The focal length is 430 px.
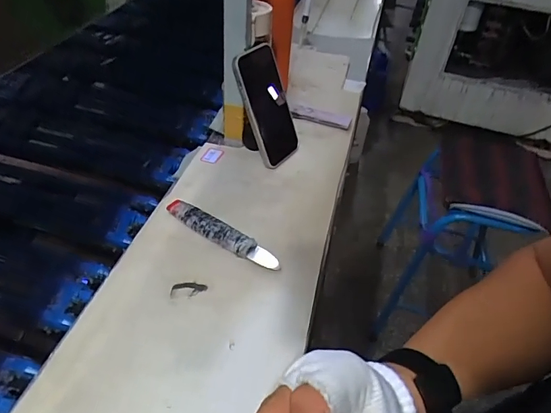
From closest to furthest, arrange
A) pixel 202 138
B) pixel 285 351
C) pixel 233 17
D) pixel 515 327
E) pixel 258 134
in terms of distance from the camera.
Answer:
pixel 515 327, pixel 285 351, pixel 233 17, pixel 258 134, pixel 202 138

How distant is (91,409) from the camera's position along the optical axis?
0.37 metres

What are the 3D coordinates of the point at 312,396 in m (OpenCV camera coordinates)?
(0.022, 0.112, 0.255)

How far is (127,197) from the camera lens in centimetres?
66.1

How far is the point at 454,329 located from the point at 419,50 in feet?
5.73

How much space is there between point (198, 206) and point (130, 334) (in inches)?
7.29

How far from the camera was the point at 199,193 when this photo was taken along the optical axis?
1.835 ft

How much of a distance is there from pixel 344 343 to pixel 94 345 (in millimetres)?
849

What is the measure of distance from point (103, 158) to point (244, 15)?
358 millimetres

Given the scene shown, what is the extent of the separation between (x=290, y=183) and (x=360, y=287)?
923mm

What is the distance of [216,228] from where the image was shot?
0.51 meters

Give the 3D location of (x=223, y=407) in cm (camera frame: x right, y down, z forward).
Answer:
(-4.6, 17.8, 38.0)

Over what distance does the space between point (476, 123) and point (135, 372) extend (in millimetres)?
2006

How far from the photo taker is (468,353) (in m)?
0.36

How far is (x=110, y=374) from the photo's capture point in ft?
1.27

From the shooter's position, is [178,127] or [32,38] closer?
[32,38]

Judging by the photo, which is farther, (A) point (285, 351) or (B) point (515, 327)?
(A) point (285, 351)

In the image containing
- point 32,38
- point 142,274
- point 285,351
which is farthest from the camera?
point 32,38

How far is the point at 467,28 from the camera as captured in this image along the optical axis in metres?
1.85

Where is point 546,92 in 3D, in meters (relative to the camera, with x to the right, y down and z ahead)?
(1.192, -0.503, 1.892)

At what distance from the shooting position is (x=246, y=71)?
1.874 feet

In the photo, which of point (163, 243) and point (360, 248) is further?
point (360, 248)

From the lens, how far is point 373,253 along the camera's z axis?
4.977ft
